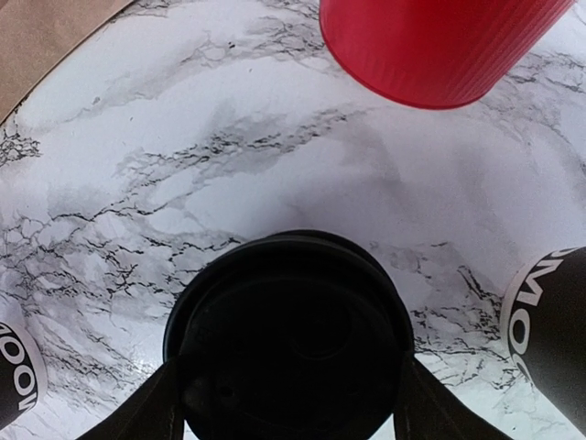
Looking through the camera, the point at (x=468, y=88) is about 4 in away.
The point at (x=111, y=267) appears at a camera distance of 6 in.
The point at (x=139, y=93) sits 6 in from the camera.
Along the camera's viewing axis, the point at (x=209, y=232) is 6 in out.
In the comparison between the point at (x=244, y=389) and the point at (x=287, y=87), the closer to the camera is the point at (x=244, y=389).
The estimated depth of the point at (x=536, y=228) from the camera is 5 in.
